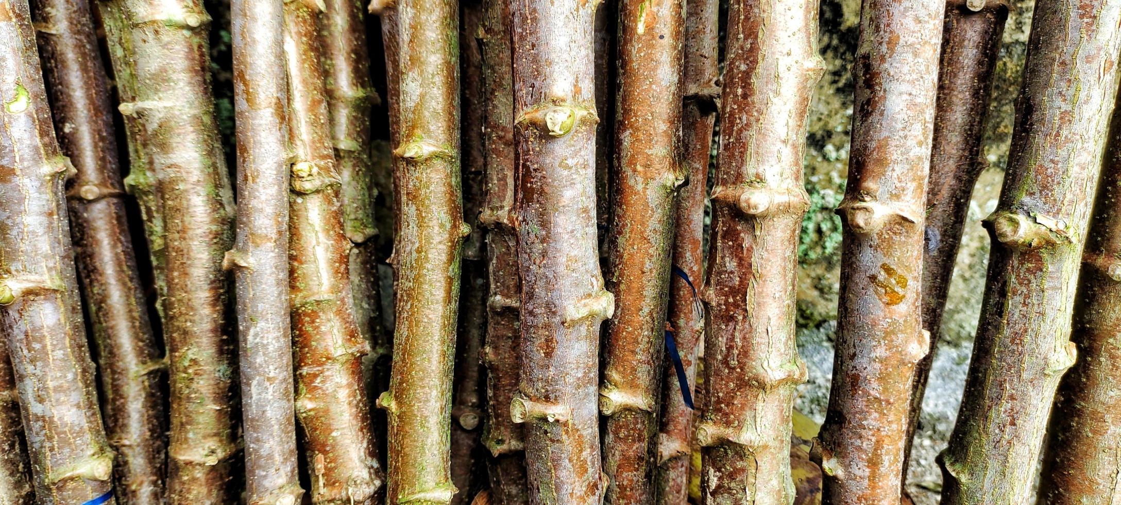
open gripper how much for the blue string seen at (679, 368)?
~4 millimeters
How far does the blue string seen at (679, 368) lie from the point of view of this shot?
~276 millimeters
